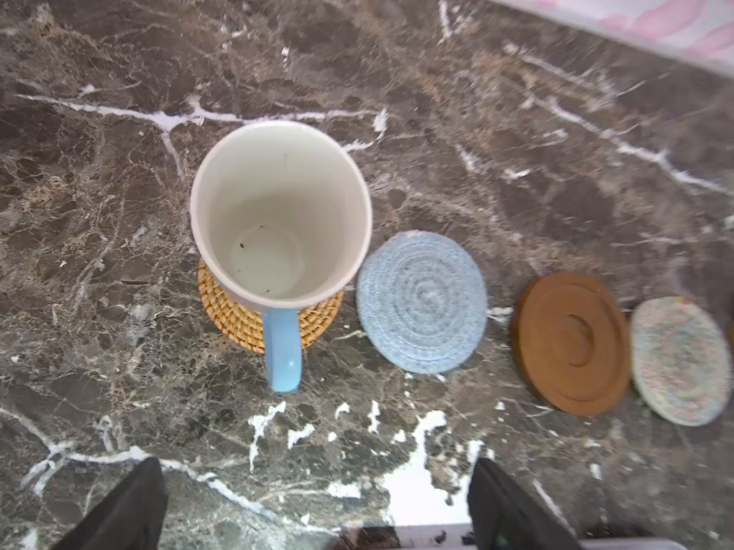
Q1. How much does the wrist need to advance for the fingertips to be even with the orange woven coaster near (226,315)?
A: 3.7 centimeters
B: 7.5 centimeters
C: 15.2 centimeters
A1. C

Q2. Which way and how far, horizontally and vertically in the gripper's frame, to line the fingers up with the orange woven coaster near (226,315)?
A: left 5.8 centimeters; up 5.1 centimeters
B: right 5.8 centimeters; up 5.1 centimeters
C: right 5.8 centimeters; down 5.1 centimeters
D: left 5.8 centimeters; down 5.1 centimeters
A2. D

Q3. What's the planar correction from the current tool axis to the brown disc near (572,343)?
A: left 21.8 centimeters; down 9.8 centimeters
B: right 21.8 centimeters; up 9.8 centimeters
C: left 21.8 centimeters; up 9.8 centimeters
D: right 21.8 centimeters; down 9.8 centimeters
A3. D

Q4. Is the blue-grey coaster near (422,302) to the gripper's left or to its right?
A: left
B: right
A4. B

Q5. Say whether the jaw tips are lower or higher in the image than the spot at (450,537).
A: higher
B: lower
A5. A

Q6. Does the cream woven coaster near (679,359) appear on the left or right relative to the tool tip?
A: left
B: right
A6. B

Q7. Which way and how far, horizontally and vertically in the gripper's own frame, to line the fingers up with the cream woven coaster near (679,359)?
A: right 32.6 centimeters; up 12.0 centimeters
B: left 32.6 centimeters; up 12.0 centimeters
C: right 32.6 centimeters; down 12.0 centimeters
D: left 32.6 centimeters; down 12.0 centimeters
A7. C

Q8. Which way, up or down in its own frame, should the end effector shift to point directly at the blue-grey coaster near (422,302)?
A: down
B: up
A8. A

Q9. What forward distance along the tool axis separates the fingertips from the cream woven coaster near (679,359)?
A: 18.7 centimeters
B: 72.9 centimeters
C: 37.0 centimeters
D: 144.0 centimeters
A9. A

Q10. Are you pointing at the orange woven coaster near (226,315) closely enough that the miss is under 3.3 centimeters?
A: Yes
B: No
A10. B

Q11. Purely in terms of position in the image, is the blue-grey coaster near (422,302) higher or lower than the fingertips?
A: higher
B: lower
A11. A

